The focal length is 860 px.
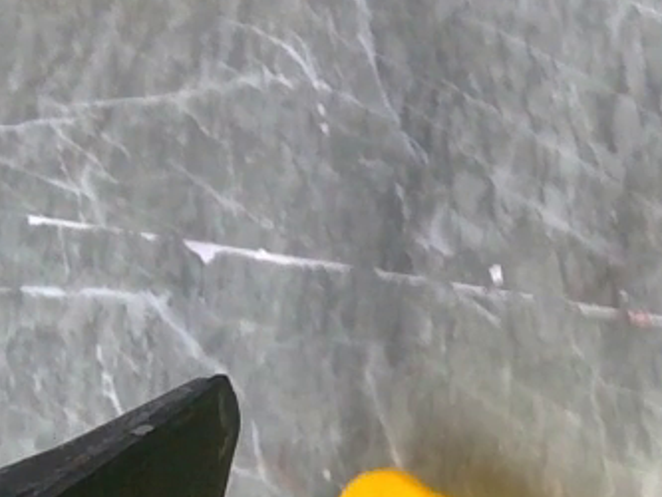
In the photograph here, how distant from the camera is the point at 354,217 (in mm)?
438

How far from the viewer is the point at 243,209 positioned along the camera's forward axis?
47.0 centimetres

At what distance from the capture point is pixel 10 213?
54.8 cm

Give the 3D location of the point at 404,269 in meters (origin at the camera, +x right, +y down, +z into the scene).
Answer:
(0.037, 0.010, 0.420)

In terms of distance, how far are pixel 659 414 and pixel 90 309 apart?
31.5 centimetres

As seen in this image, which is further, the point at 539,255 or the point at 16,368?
the point at 16,368

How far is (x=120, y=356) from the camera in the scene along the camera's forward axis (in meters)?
0.493

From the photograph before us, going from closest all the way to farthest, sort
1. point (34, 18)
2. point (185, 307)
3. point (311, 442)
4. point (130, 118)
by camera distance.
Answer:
1. point (311, 442)
2. point (185, 307)
3. point (130, 118)
4. point (34, 18)

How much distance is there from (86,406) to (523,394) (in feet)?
0.815

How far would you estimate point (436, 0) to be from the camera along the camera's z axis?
436mm

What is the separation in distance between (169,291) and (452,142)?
17.4 cm

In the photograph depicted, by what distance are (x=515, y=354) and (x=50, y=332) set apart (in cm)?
27.3

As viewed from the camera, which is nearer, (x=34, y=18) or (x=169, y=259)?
(x=169, y=259)

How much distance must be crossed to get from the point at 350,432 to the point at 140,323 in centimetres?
13.9

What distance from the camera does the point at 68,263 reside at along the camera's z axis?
521mm

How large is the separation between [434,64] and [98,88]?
0.675ft

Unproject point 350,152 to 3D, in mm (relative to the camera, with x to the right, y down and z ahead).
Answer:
(12, -48, 445)

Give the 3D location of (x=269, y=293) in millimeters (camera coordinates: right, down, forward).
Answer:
(-29, 23, 455)

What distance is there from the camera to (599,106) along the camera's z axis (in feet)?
1.263

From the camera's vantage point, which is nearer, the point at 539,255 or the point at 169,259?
the point at 539,255

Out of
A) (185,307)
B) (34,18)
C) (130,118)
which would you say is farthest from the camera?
(34,18)

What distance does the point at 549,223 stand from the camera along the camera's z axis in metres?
0.387

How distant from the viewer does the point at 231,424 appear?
0.516ft
